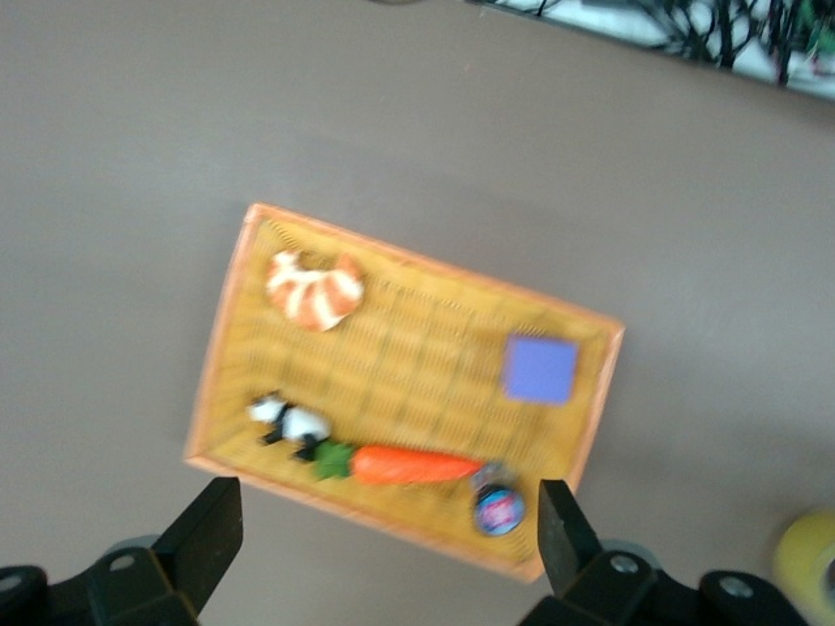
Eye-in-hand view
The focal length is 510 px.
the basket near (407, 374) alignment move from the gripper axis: Left by 1cm, down by 4cm.
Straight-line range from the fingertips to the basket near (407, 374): 42cm.
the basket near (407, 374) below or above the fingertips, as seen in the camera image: Above.
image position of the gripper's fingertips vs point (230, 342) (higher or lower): Lower.
